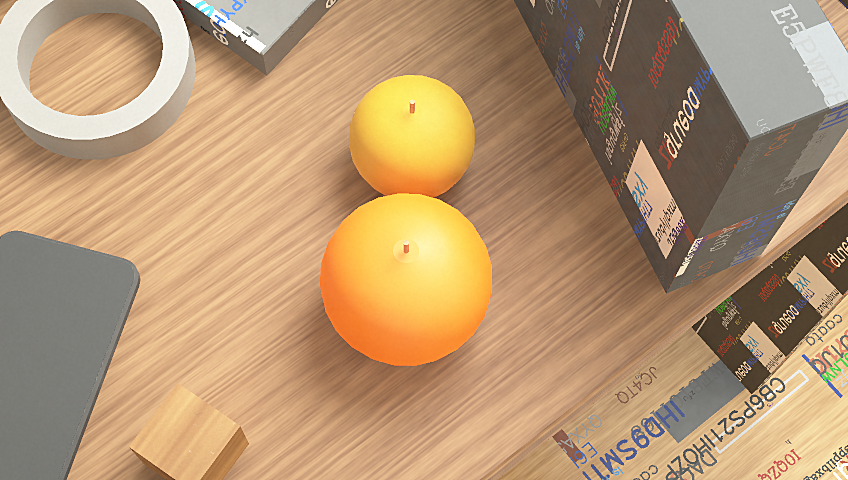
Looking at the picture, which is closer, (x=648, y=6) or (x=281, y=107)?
(x=648, y=6)

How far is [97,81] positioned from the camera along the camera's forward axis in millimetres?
716

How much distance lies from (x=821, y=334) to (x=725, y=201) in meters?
0.977

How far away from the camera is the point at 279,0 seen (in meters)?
0.708

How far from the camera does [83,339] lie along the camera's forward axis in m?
0.653

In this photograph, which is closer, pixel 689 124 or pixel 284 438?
pixel 689 124

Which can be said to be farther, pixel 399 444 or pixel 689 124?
pixel 399 444

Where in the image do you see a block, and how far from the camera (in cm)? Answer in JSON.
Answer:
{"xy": [189, 439], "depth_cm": 60.7}

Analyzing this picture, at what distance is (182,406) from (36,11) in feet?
0.779

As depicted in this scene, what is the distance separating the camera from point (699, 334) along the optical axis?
1.481m

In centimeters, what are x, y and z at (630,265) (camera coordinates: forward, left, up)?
(68.0, -10.6, -1.3)

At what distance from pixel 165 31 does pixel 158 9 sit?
0.047 feet

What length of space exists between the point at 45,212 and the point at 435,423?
23.0 centimetres

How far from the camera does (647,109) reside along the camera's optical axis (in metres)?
0.601

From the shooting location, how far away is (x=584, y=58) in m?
0.658

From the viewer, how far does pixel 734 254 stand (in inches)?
25.93

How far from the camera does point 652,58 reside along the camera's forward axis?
0.572 meters

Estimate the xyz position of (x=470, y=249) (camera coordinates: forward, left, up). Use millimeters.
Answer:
(612, -21, -4)
